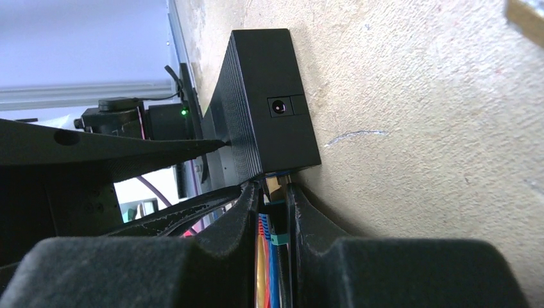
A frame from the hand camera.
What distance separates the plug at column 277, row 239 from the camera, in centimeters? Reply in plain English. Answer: It's roughly 13.9 centimetres from the lens.
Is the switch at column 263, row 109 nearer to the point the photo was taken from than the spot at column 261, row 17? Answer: Yes.
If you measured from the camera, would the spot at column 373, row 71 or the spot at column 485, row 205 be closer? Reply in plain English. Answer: It looks like the spot at column 485, row 205 is nearer.
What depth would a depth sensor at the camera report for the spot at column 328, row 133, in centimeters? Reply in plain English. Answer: That's 11.6 centimetres.
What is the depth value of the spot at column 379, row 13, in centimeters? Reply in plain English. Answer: Maybe 8.1 centimetres.
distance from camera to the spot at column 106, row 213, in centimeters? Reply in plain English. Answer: The spot at column 106, row 213 sits about 16.5 centimetres away.
